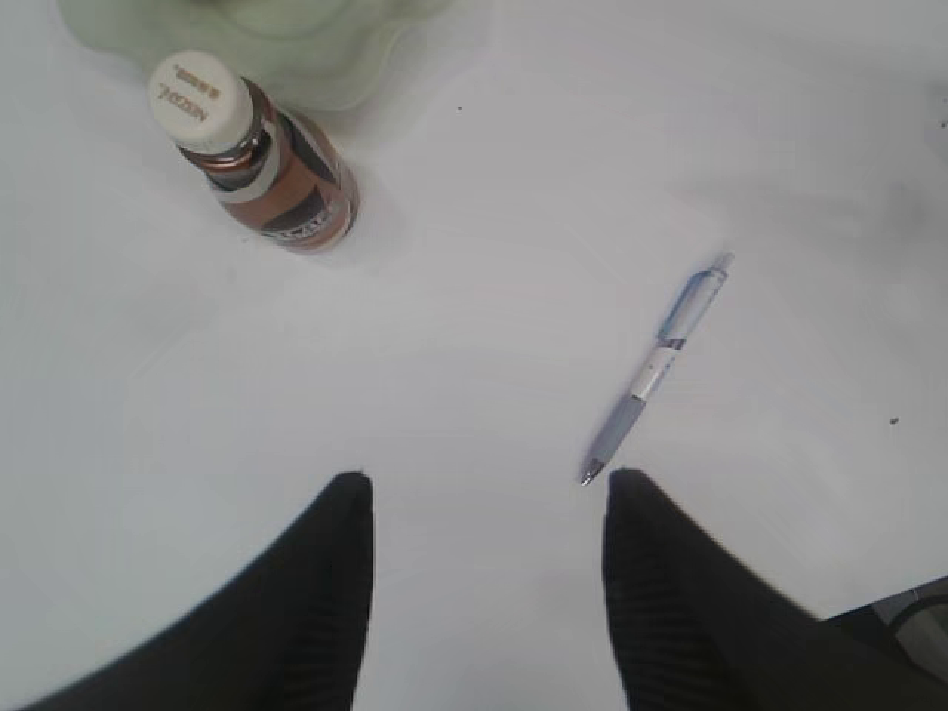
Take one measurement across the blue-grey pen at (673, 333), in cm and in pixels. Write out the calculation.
Physical span ≈ 14.8 cm
Opposite edges: (581, 480), (724, 254)
Span in pixels = √((724 - 581)² + (480 - 254)²) = 267 px
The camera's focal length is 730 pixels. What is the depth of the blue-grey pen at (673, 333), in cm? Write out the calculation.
Depth = focal length × physical span / span in pixels = 730 × 14.8 / 267 = 40.5 cm
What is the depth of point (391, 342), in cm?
40.7
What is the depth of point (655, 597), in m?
0.092
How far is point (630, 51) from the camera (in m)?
0.412
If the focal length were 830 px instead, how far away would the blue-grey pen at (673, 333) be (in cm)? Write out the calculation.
Depth = focal length × physical span / span in pixels = 830 × 14.8 / 267 = 46.0 cm
